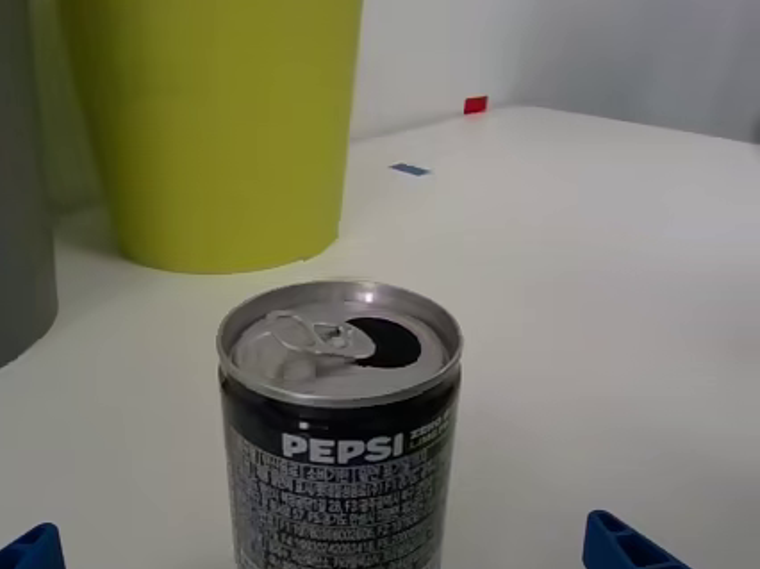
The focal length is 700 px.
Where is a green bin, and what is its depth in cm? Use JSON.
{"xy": [206, 41], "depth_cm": 36.2}
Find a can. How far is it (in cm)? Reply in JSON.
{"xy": [343, 525], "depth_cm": 14.1}
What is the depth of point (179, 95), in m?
0.377
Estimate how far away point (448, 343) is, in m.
0.147
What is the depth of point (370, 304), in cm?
16.5
